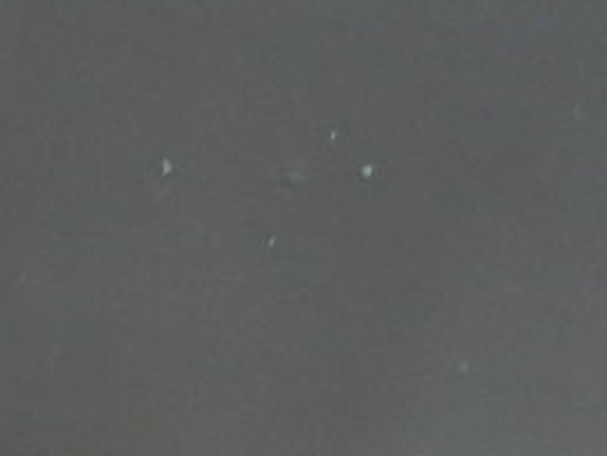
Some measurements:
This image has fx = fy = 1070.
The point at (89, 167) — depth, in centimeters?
27.6

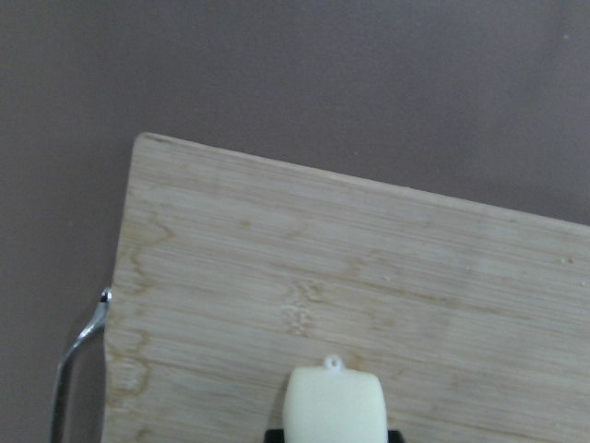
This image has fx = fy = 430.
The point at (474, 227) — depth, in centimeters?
16.1

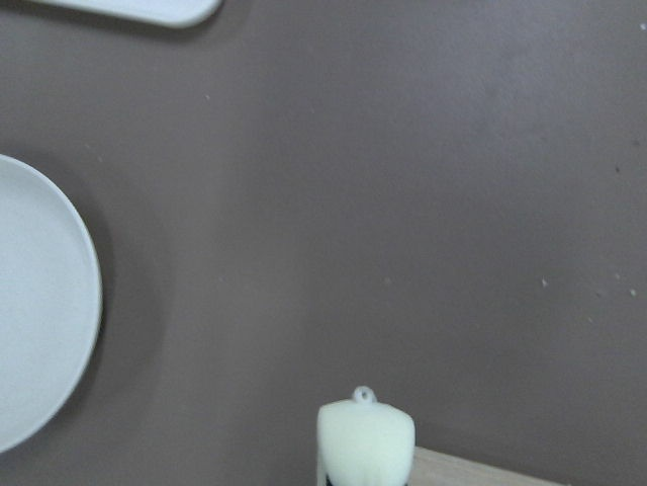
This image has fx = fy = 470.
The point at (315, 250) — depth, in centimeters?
30.6

